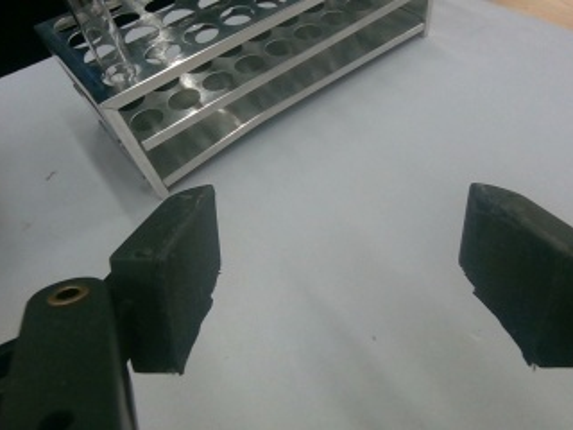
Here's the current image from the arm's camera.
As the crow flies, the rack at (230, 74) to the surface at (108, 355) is 20 cm.
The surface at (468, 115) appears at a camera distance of 25 cm.
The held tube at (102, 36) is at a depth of 19 cm.
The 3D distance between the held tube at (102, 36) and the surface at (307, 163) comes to 12 cm.
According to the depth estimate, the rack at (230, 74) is 23 cm from the camera.
